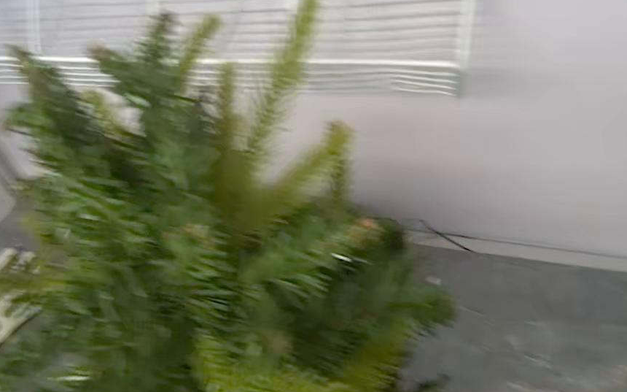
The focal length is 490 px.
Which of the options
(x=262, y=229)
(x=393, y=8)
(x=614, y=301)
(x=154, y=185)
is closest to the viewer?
(x=154, y=185)

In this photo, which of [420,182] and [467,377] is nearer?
[467,377]

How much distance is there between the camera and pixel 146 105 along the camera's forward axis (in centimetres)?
19.5

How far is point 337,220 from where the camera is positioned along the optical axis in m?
0.222

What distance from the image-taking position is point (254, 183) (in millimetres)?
242

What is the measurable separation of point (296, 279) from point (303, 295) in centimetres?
1.0

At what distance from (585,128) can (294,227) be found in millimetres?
353

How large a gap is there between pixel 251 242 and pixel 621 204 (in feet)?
1.396

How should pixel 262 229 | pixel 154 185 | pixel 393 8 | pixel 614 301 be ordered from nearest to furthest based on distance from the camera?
pixel 154 185 < pixel 262 229 < pixel 393 8 < pixel 614 301

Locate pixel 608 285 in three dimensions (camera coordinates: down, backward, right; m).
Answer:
(0.094, -0.545, 0.314)

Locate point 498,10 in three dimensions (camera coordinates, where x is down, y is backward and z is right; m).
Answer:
(-0.135, -0.439, 0.147)

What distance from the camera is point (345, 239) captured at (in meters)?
0.212

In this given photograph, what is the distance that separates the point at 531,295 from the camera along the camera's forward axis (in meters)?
0.548

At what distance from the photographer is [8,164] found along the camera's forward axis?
80.1cm

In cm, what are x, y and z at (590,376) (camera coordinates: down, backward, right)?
(16.5, -47.6, 26.6)

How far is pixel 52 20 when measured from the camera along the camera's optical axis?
0.581 metres

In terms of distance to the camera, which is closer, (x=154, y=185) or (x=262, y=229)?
(x=154, y=185)

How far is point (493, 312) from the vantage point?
540 mm

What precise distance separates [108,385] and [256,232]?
95 mm

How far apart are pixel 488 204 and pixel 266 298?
394mm

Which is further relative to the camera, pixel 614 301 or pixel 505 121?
pixel 614 301

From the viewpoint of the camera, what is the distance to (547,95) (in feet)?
1.525

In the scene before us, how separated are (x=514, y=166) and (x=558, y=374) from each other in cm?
19.5
